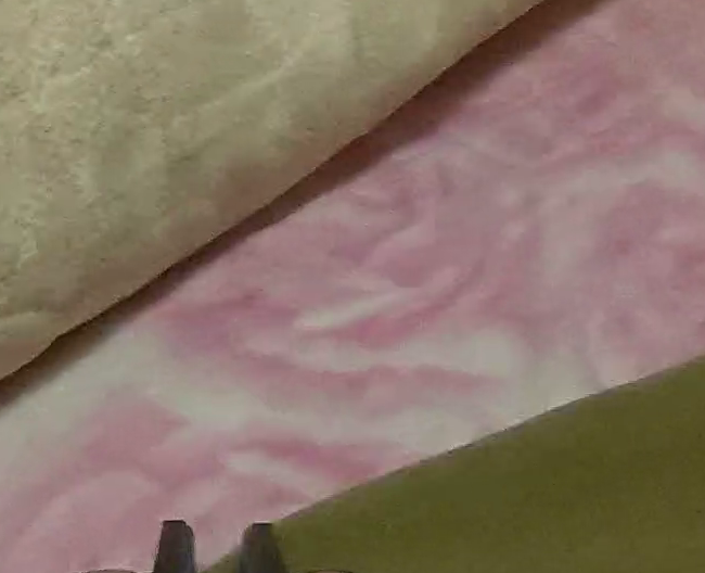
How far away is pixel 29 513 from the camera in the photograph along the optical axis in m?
0.15

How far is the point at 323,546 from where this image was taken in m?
0.14

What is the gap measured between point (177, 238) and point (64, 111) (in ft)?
0.14

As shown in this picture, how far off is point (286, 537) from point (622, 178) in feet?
0.49

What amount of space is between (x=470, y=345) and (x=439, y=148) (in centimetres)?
7.1

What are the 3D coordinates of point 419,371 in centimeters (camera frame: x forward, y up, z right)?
(18.2, -1.9, 1.5)

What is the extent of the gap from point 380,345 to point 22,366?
0.274ft

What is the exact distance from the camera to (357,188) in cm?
22.0

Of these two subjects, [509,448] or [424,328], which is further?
[424,328]

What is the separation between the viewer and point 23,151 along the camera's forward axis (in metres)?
0.17

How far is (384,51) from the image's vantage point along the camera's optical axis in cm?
23.1

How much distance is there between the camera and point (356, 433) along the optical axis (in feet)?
0.56

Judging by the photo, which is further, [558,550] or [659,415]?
[659,415]

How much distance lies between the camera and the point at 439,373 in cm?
18.2

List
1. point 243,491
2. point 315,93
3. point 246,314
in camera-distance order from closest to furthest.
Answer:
point 243,491, point 246,314, point 315,93

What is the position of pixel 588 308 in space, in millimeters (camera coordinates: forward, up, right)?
(197, -5, 60)

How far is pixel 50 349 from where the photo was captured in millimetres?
181

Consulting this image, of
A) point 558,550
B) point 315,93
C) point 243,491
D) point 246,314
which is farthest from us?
point 315,93

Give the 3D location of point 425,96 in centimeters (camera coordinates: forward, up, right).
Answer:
(25.2, 6.0, 2.4)

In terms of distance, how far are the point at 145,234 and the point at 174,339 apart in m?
0.03

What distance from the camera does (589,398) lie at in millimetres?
169

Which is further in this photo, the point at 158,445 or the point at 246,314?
the point at 246,314

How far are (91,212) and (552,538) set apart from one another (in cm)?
12.4
